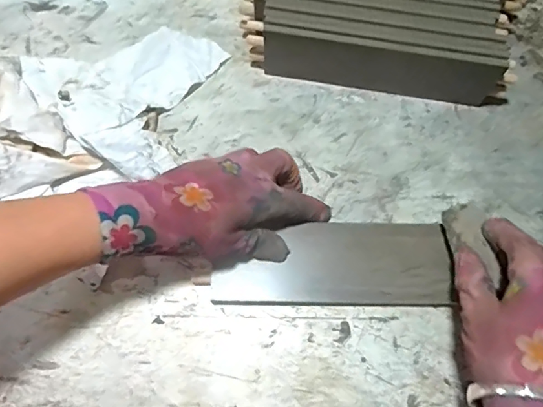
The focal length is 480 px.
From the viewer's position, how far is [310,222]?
400 millimetres

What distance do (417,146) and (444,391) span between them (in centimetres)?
20.9

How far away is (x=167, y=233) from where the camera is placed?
315mm

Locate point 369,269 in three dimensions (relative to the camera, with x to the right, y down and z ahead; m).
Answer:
(0.081, 0.054, 0.395)

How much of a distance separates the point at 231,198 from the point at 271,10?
0.576ft

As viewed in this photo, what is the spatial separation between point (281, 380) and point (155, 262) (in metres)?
0.142

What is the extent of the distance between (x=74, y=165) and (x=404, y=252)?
0.291 metres

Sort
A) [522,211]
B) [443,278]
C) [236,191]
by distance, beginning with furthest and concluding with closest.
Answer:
1. [522,211]
2. [443,278]
3. [236,191]

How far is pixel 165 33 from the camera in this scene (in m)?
0.466

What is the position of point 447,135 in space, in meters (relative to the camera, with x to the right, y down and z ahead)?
(0.163, -0.063, 0.445)

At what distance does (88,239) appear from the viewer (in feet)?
0.946

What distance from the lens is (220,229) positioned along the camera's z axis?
1.104 feet

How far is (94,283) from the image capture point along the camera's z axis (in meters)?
0.397

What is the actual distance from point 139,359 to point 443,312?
25.1 centimetres

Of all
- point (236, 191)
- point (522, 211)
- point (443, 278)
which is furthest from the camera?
point (522, 211)

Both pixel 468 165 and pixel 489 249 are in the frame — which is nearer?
pixel 489 249

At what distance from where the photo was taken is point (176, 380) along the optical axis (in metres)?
0.379

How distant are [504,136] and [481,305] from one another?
0.650ft

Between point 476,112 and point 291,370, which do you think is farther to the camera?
point 476,112

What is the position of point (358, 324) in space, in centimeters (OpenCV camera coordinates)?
(7.1, 9.9, 39.1)

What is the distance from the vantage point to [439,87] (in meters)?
0.435

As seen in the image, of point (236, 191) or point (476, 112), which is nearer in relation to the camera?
point (236, 191)

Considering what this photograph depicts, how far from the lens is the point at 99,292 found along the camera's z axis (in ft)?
1.307
